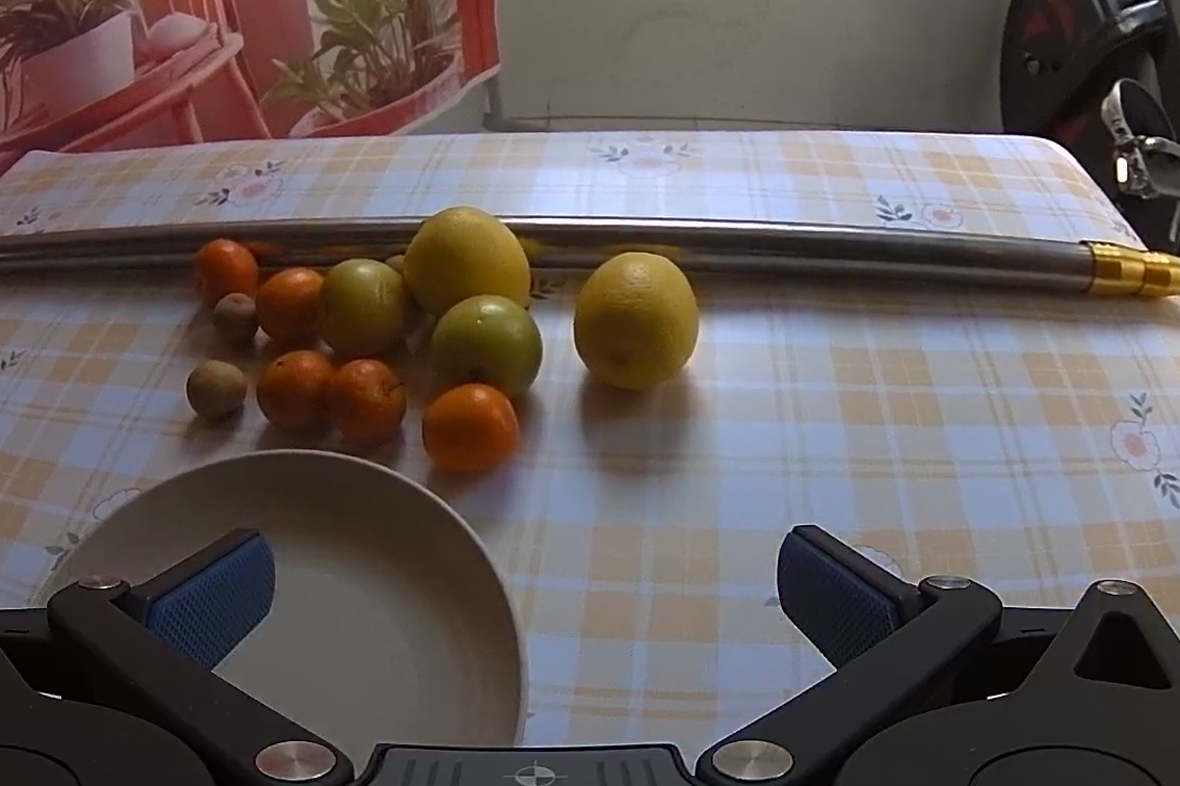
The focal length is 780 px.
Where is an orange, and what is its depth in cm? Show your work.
Position in the image: (471, 425)
Endpoints: (422, 429), (520, 429)
Size in the image = 520 - 422 = 98 px
True size: about 3.9 cm
Distance = focal length * true size / size in the image = 780 * 3.9 / 98 = 31.0 cm
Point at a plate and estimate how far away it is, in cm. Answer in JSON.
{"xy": [313, 541], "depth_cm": 29.0}
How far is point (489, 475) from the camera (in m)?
0.315
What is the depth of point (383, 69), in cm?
108.1
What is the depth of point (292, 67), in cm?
96.2
